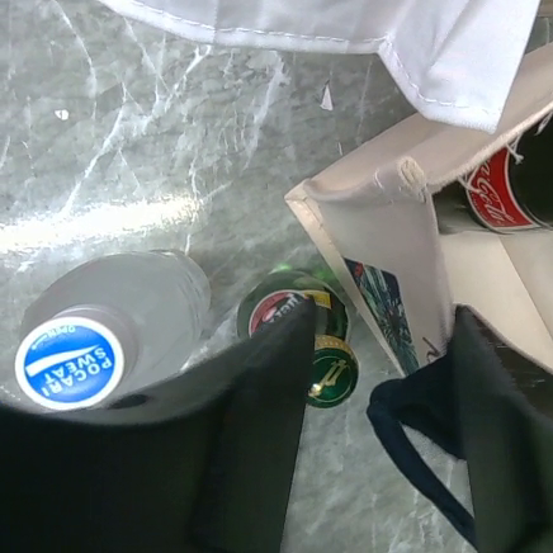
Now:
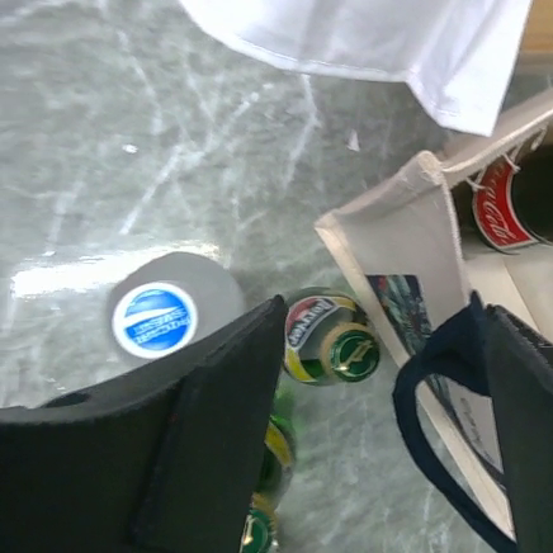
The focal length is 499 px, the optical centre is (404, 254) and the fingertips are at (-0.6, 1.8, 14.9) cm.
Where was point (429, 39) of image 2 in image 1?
out of view
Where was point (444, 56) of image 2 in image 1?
[430, 20]
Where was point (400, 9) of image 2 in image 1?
out of view
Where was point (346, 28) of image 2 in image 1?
out of view
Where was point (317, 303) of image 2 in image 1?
[288, 299]
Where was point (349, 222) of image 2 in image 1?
[323, 202]
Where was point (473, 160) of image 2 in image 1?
[466, 165]
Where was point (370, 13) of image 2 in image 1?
out of view
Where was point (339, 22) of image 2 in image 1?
out of view
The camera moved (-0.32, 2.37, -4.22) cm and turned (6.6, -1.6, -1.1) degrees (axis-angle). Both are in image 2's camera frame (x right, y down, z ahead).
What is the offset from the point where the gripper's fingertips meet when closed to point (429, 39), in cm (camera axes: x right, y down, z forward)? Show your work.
In image 1: out of view, so can't triangulate
Depth ≈ 15.1 cm
Right of the camera = (x - centre x) × depth / focal length = (429 - 404) × 15.1 / 499 = 0.8 cm
Down from the camera = (y - centre y) × depth / focal length = (39 - 254) × 15.1 / 499 = -6.5 cm
From the fingertips = (right, down, depth) - fingertips = (0.8, -6.5, 15.1) - (-0.6, 1.8, 14.9) = (1.4, -8.3, 0.2) cm
Between the fingers? no
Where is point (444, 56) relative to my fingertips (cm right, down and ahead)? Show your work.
In image 1: (430, 20)
Lens distortion: small
Corrected for the turn = (430, 20) rotated by (-6.6, 1.6, 1.1) degrees = (446, 87)
Shift in y = 87 - 56 = 31 px
Pixels from centre = 87 - 254 = -167 px
Depth = (focal length × move down - pixels from centre × move ahead) / shift = (499 × 2.37 - (-167) × (-4.22)) / 31 = (1182.63 - 704.74) / 31 = 477.89 / 31 = 15.4 cm
Right of the camera = (x - centre x) × depth / focal length = (444 - 404) × 15.4 / 499 = 1.2 cm
Down from the camera = (y - centre y) × depth / focal length = (56 - 254) × 15.4 / 499 = -6.1 cm
From the fingertips = (right, down, depth) - fingertips = (1.2, -6.1, 15.4) - (-0.6, 1.8, 14.9) = (1.8, -7.9, 0.5) cm
Between the fingers? no
